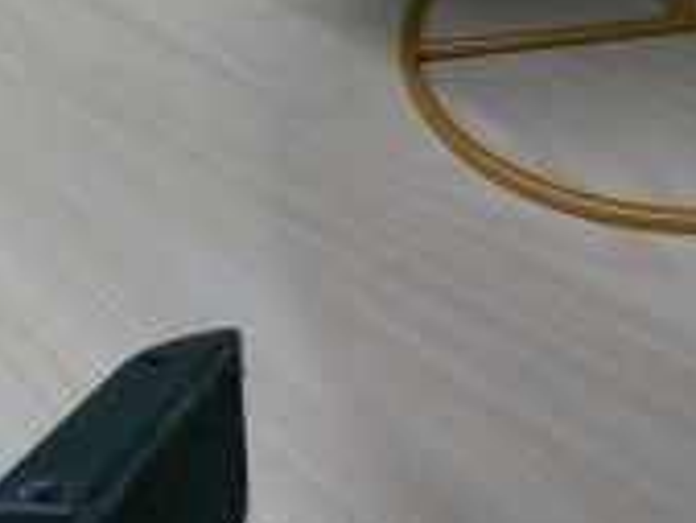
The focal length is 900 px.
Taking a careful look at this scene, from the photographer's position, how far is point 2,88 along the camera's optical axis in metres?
0.28

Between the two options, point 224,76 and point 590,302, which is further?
point 224,76

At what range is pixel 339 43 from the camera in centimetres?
27.1

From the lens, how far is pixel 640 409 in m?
0.17

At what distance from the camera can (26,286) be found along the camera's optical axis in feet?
0.74

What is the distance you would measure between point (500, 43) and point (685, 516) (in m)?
0.15

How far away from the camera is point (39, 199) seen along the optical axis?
0.24 m

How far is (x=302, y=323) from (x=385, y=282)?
0.069 feet

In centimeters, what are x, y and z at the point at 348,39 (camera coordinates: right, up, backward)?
(0.1, 6.5, -27.1)

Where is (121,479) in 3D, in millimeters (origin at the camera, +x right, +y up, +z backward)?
(-17, -17, -70)

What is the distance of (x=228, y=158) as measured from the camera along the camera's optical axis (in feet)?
0.80

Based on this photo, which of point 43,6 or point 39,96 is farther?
point 43,6

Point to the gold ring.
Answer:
[685, 51]

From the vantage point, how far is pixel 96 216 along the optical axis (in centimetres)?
23.8

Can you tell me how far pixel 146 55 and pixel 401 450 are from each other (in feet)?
0.53

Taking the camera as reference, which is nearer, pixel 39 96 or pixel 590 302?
pixel 590 302

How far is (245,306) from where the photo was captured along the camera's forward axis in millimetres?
209
